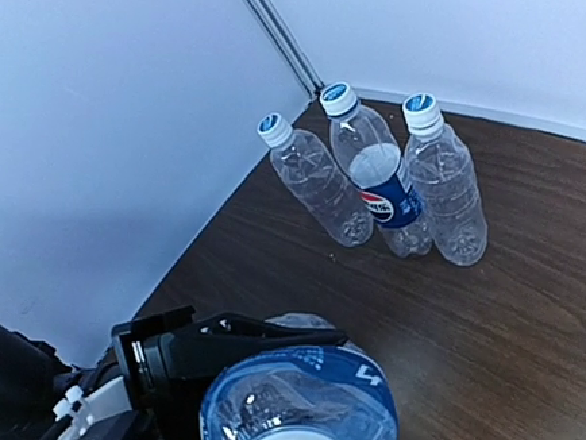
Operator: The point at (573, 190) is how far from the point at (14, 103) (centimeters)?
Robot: 76.5 cm.
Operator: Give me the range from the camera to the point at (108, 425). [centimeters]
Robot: 14.2 cm.
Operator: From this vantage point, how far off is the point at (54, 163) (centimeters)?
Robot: 64.9 cm.
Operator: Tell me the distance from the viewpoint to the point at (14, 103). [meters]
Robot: 0.581 m.
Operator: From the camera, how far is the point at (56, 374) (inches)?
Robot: 8.5 in.
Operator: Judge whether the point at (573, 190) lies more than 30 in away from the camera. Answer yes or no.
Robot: No.
